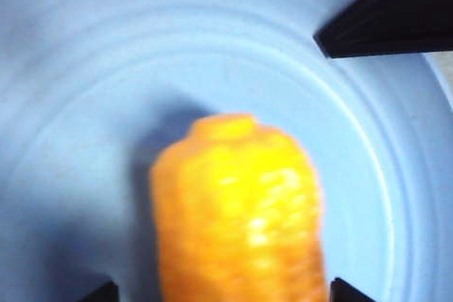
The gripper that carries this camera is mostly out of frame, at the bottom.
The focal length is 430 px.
How far is the corn at (234, 187) from the tool's pointing line, up or down, in the wrist camera image?
(A) up 0.03 m
(B) down 0.03 m

A

Estimate depth: the corn at (234, 187).
(A) 0.10 m
(B) 0.07 m

A

